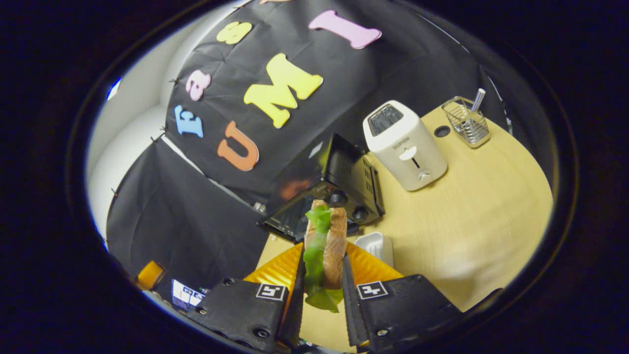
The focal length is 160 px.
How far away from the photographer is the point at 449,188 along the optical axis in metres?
0.26

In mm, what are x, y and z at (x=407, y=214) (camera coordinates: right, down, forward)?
(213, 90, 318)

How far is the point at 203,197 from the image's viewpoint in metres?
0.86

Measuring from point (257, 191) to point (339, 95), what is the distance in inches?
36.26

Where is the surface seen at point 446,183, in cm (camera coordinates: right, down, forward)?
(29.9, 0.6, 27.0)

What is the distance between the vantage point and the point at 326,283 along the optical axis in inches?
3.57

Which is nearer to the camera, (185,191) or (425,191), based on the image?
(425,191)

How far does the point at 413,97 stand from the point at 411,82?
6.9cm

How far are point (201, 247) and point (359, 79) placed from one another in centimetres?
161.4

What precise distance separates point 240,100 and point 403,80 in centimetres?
77.8

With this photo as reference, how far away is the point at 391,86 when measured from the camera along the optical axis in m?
0.44

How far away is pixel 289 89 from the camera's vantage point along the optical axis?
57.6 centimetres

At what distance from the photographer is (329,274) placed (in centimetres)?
9.4

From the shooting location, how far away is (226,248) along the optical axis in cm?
94.4

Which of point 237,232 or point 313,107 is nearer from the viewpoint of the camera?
point 313,107

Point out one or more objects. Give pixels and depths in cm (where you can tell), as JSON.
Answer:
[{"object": "sandwich", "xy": [325, 248], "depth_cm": 10.8}, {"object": "wire basket", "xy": [466, 122]}, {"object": "white toaster", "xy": [404, 145], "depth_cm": 24.5}]

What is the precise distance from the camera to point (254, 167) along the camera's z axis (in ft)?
3.12

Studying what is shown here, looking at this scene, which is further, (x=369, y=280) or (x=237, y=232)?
(x=237, y=232)
